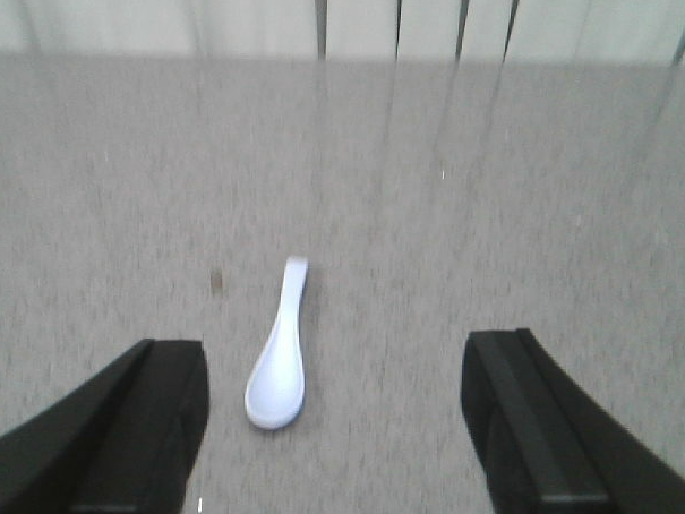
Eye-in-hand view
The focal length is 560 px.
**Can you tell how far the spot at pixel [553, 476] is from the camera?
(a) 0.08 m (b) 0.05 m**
a

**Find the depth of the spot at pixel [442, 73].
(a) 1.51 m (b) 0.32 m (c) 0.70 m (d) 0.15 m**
c

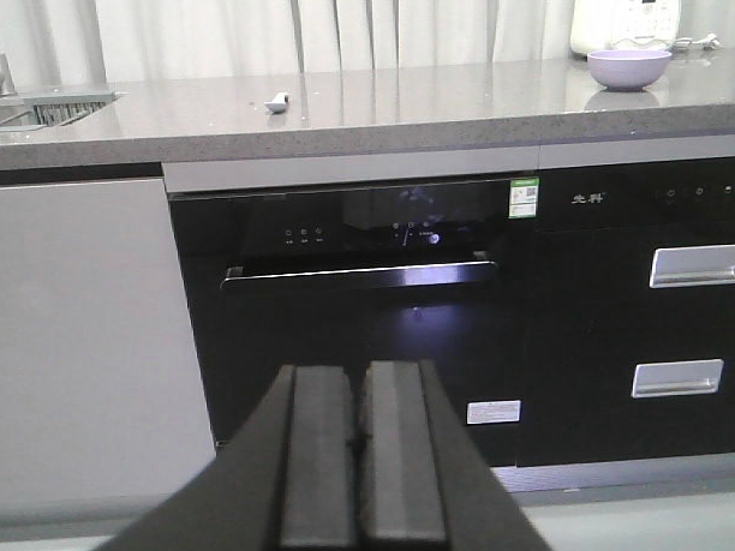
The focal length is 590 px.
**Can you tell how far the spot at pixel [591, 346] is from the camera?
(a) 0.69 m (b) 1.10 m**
b

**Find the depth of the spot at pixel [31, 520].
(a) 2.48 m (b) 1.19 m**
b

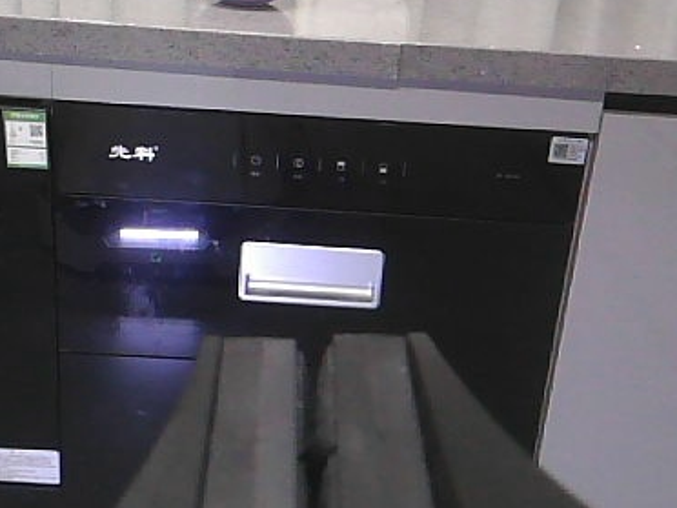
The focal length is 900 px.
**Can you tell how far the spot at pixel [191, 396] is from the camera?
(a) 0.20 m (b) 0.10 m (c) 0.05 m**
b

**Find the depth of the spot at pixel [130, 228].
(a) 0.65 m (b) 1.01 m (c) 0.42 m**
b

